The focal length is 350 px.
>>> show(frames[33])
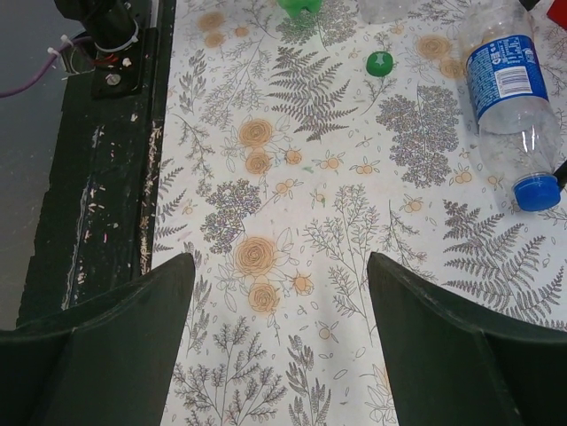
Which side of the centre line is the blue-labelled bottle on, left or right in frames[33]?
Right
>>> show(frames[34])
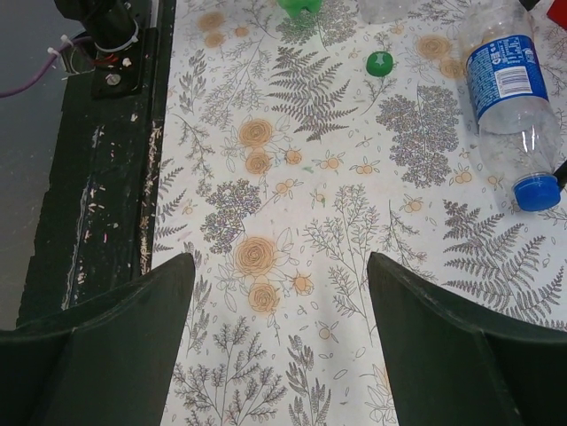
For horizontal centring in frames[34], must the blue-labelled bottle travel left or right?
Left
